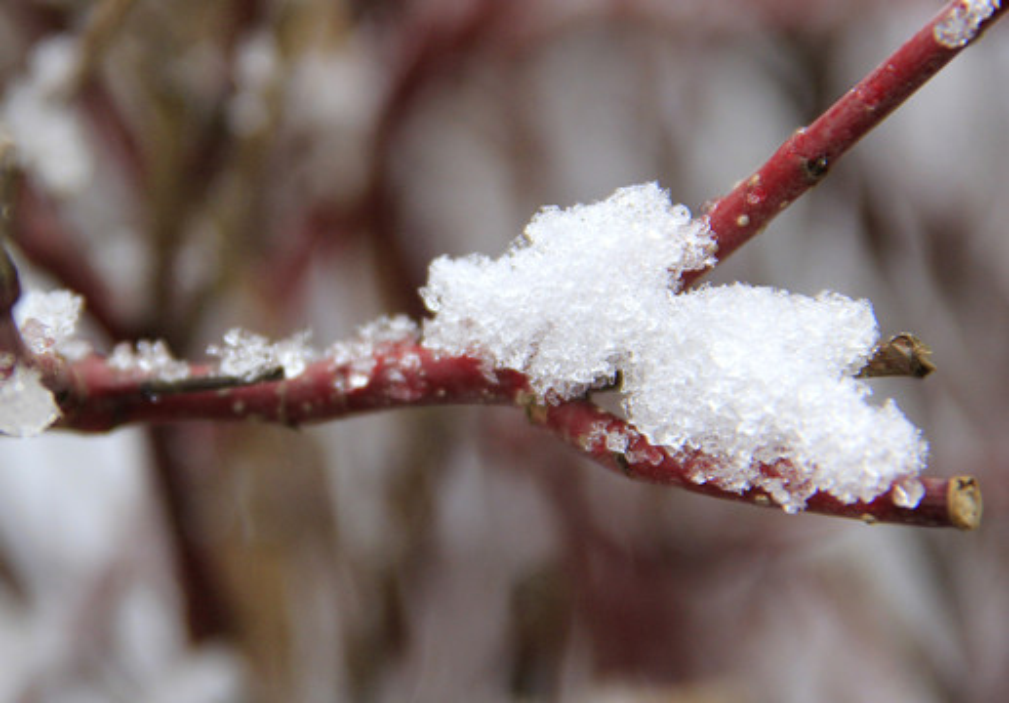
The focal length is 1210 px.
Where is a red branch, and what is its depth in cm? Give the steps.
Location: (424, 389)
Opposite edges: (73, 366), (978, 498)
Span in pixels = √((978 − 73)² + (498 − 366)²) = 915 px
True span ≈ 11.1 cm
Distance = focal length × true span / span in pixels = 1210 × 11.1 / 915 = 14.7 cm
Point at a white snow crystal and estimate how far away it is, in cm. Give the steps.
Location: (684, 348)
Opposite edges: (442, 258), (922, 457)
Span in pixels = √((922 − 442)² + (457 − 258)²) = 520 px
True span ≈ 6.1 cm
Distance = focal length × true span / span in pixels = 1210 × 6.1 / 520 = 14.2 cm
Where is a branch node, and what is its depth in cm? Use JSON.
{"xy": [898, 358], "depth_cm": 13.2}
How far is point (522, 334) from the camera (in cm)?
14.3
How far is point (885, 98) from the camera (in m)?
0.127
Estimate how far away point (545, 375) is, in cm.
14.0
